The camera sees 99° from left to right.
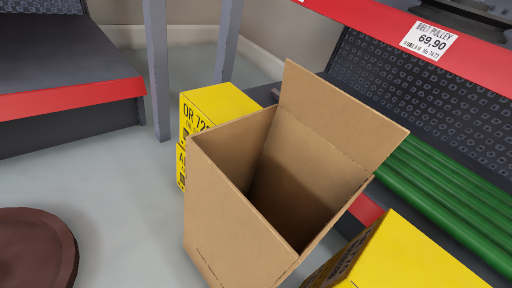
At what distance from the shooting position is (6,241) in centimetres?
37.2

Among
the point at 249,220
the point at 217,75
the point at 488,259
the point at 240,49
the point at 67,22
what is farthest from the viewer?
the point at 240,49

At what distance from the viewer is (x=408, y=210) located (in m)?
0.409

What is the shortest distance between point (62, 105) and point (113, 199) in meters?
0.216

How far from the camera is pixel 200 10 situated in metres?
1.100

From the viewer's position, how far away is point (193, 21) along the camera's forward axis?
1112mm

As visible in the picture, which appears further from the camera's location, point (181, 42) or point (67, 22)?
point (181, 42)

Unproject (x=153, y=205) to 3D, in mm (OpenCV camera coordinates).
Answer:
(-229, 137, 491)

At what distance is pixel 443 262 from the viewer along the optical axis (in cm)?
22.7

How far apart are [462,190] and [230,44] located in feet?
1.853

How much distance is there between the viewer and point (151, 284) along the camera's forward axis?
387 millimetres

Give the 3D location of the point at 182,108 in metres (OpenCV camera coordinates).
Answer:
(-0.130, -0.063, 0.388)

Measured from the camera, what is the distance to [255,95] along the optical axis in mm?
587

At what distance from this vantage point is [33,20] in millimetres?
606

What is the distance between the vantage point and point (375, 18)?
325mm

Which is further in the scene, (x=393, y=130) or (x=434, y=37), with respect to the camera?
(x=434, y=37)

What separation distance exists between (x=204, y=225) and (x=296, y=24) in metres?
0.908

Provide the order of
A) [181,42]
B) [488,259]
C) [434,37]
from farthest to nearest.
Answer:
[181,42]
[488,259]
[434,37]

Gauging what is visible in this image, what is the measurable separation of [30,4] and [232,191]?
0.870 meters

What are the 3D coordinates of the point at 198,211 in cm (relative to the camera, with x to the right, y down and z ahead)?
(-7.9, 9.3, 30.3)

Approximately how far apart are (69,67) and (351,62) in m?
0.804

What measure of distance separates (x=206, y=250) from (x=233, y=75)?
0.850m

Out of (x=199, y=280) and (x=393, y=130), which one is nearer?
(x=393, y=130)
